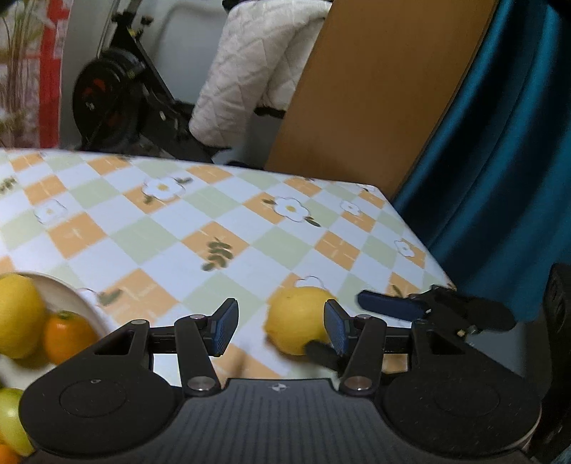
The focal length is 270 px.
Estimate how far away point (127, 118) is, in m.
0.907
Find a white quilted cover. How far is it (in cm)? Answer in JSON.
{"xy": [266, 42], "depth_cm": 53.8}
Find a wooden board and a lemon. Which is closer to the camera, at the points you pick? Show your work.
Wooden board: pixel (387, 65), depth ≈ 43.0 cm
Lemon: pixel (294, 323), depth ≈ 19.8 cm
Compare the depths: 19.8 < 43.0
Closer: lemon
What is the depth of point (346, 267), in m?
0.334
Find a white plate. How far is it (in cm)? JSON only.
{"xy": [54, 297], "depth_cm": 15.7}
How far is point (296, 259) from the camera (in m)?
0.315
